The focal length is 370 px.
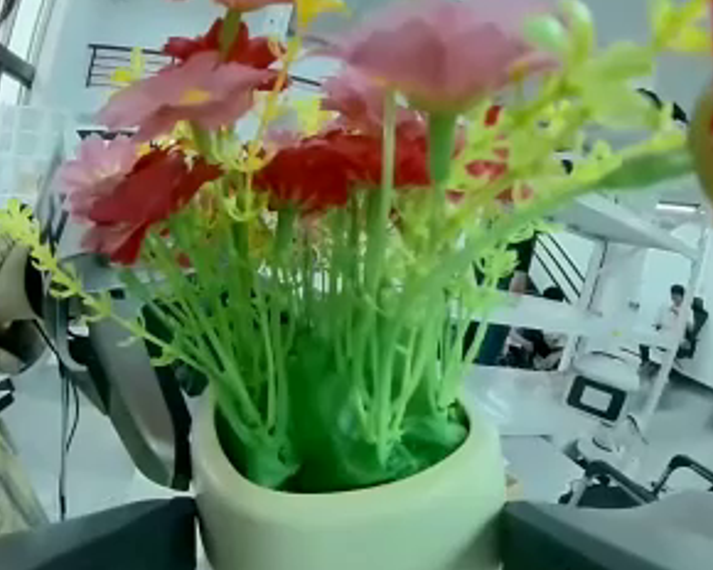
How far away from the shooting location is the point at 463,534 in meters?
0.07

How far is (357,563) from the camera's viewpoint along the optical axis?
0.208 feet

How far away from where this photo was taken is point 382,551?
2.53 inches

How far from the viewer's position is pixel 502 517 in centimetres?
7.8

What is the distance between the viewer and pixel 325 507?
6.4 centimetres

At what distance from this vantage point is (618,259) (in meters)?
1.34
